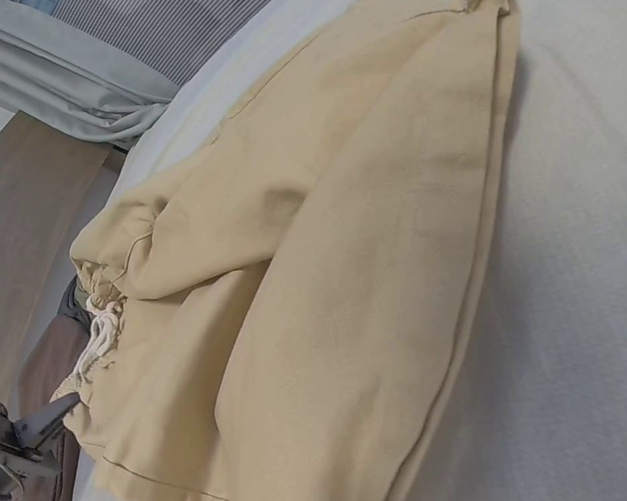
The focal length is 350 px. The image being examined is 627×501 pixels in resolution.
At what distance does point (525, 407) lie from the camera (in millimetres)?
68

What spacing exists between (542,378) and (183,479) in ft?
0.480

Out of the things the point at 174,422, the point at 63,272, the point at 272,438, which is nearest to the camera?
the point at 272,438

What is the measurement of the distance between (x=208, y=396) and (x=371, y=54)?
16.5 cm

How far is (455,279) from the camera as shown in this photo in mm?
91

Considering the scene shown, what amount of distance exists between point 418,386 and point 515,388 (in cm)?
2.5

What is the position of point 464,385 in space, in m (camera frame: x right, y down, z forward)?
(0.039, 0.034, 0.081)

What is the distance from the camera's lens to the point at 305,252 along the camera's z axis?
10.8 cm

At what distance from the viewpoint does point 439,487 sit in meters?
0.071

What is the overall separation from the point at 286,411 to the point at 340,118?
4.38 inches

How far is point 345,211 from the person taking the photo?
106mm

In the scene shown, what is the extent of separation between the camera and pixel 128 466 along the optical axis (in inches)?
4.76

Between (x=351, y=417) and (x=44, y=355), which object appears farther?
(x=44, y=355)

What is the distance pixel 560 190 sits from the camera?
90mm

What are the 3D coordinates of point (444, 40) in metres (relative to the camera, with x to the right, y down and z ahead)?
(0.042, -0.077, 0.115)

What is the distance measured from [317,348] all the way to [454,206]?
0.057 m

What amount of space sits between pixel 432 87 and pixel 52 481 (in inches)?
21.09

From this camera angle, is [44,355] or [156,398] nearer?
[156,398]

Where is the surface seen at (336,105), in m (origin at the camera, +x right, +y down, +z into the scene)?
(0.008, -0.060, 0.146)

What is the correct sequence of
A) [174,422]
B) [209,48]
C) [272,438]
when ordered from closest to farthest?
[272,438]
[174,422]
[209,48]

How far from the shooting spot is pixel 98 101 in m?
1.131

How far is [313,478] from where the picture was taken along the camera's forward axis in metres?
0.081

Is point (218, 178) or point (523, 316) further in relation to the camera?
point (218, 178)
